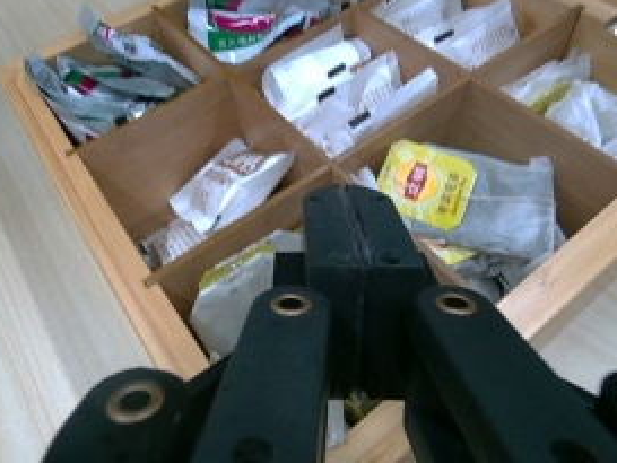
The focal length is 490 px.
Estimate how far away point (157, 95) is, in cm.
20.1
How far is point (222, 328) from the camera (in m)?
0.159
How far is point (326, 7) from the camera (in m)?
0.220
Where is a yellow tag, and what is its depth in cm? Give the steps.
Position in the image: (426, 179)
Edge pixels: (381, 169), (466, 198)
Span in pixels = sqrt((466 - 381)^2 + (198 - 169)^2) = 90 px
Actual span: about 3.2 cm
Distance from the camera = focal length * actual span / span in pixels = 490 * 3.2 / 90 = 17.4 cm
